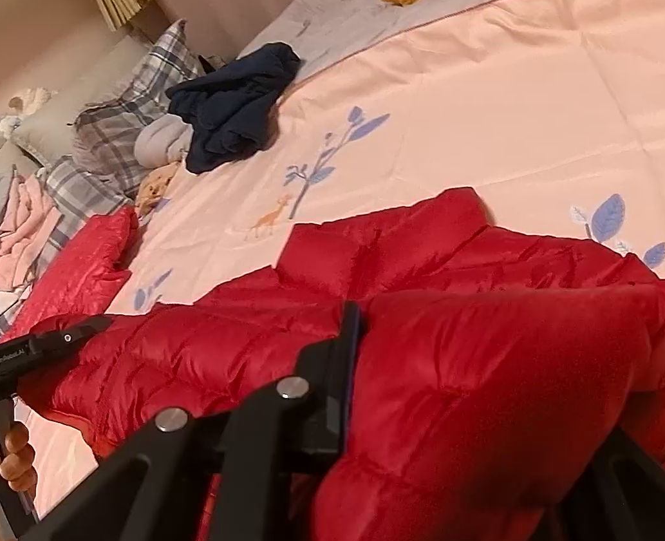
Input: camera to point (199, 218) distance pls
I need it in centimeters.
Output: 67 centimeters
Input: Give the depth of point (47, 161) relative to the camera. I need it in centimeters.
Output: 112 centimeters
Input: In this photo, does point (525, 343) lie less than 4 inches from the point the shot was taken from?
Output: yes
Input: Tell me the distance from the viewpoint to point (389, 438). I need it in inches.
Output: 3 inches
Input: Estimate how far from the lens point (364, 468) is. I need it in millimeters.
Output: 68 millimeters
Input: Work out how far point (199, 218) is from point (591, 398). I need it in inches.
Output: 27 inches
